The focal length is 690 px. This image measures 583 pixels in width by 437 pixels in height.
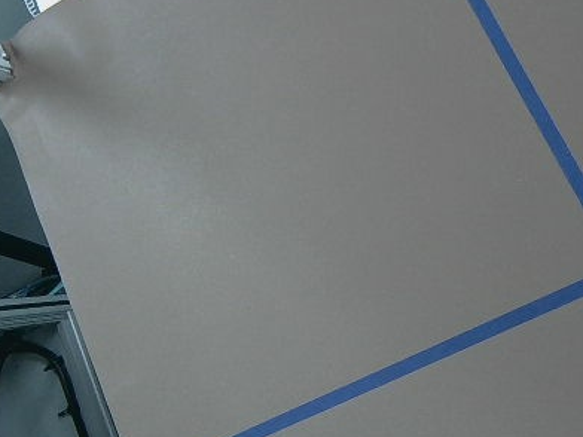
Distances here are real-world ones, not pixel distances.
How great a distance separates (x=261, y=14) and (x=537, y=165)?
23.5 cm

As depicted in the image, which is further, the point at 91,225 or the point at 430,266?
the point at 91,225

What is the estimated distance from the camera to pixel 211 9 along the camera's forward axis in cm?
54.1

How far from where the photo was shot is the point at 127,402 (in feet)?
1.80

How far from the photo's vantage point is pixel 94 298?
0.57m

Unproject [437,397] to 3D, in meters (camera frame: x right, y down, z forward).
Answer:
(0.097, 0.119, 0.458)

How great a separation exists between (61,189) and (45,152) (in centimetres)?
3.6

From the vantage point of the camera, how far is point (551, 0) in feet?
1.45

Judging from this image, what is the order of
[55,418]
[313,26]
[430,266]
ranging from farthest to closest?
[55,418] → [313,26] → [430,266]

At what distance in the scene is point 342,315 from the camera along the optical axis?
1.598ft

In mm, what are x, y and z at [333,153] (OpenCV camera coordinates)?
(31, -47, 496)

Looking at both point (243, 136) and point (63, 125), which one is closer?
point (243, 136)

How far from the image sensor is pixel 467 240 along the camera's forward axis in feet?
1.50

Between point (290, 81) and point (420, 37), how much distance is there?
0.10 m

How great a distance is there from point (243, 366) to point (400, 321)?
12.4cm

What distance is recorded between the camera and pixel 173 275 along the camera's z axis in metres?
0.54

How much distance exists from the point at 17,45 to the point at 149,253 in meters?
0.22

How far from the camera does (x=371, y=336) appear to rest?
479 mm

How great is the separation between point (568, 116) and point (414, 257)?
5.37 inches

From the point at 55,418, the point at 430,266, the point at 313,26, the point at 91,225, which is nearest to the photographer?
the point at 430,266

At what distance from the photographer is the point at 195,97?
542 mm

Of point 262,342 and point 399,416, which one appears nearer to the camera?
point 399,416

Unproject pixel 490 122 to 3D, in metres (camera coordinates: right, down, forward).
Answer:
(0.132, -0.064, 0.454)
